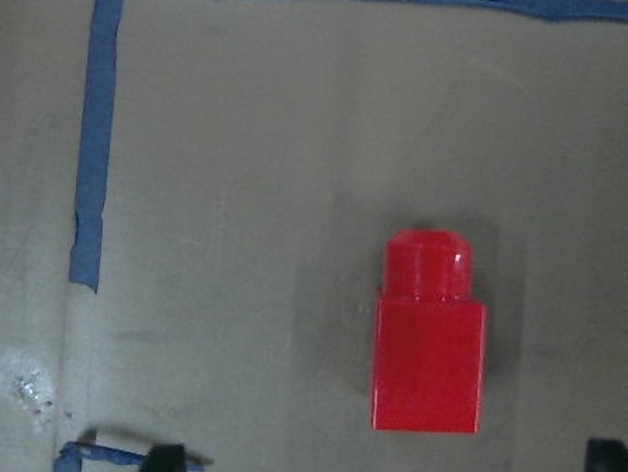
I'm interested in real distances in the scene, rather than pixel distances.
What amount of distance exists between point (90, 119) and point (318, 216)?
82 mm

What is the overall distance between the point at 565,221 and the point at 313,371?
0.096m

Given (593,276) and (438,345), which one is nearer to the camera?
(438,345)

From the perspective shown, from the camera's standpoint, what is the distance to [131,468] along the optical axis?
0.225 m

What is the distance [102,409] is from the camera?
0.736 feet

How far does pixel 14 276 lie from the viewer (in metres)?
0.223

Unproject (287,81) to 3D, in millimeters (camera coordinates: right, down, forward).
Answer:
(-9, -51, 214)

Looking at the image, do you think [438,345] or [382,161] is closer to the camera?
[438,345]

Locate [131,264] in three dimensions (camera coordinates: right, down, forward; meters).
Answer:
(-0.061, 0.009, 0.221)

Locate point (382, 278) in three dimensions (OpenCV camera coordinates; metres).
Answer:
(0.023, 0.014, 0.216)

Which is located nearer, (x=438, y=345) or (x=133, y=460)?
(x=438, y=345)

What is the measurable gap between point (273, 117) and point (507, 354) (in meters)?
0.110

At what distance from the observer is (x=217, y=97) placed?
21.6cm

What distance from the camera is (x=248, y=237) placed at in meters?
0.218

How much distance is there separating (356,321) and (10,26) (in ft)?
0.496

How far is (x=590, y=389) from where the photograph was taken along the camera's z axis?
8.43 inches

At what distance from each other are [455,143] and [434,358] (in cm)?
7.2

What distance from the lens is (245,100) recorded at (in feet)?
0.707

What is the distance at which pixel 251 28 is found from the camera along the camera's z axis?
0.214 m

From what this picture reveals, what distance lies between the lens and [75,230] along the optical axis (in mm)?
221

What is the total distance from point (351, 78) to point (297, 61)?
0.060ft
